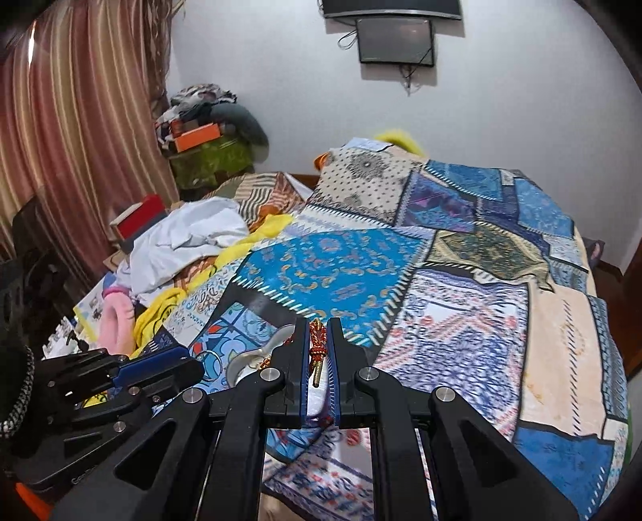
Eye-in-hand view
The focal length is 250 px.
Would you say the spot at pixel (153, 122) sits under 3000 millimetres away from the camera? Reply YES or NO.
YES.
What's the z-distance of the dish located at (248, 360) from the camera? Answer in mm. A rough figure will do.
Roughly 229 millimetres.
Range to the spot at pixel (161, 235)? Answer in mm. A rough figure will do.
Roughly 714 millimetres.
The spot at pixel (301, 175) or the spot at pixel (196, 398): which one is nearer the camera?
The spot at pixel (196, 398).
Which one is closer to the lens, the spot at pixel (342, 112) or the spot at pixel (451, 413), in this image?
The spot at pixel (451, 413).
